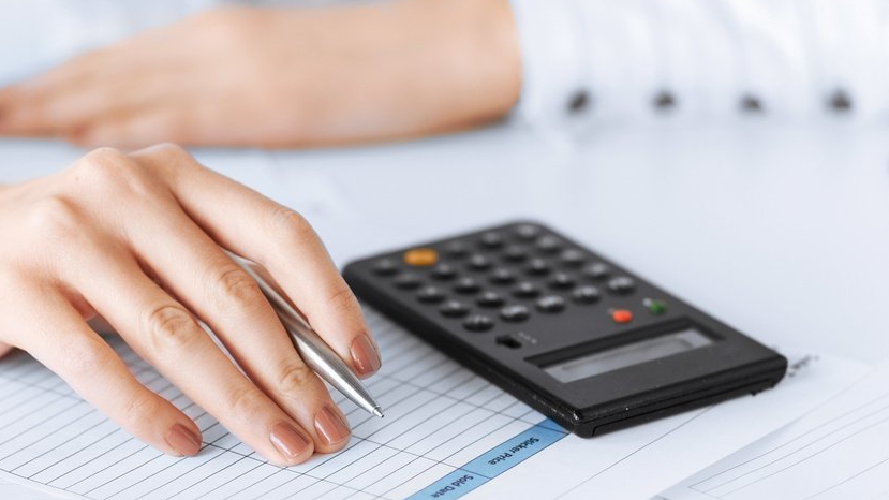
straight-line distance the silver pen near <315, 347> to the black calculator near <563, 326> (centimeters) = 7.1
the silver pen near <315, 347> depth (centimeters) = 55.7
